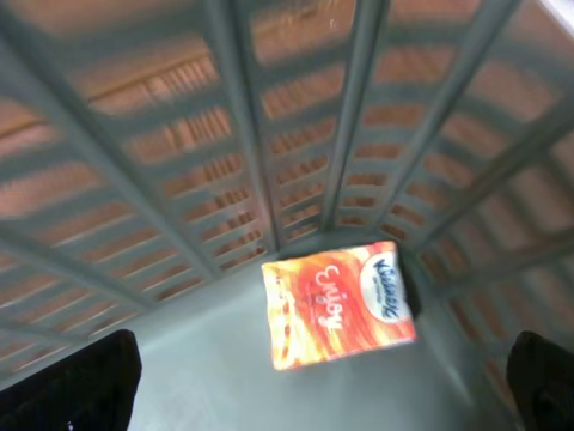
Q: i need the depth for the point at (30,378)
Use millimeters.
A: roughly 74 millimeters
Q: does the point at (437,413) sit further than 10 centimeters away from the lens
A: yes
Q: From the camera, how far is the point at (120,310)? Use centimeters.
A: roughly 19.5 centimeters
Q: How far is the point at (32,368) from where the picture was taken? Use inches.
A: roughly 8.1 inches
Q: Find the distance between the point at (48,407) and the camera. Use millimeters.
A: roughly 73 millimeters
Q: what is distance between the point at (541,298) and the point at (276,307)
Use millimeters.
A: roughly 121 millimeters
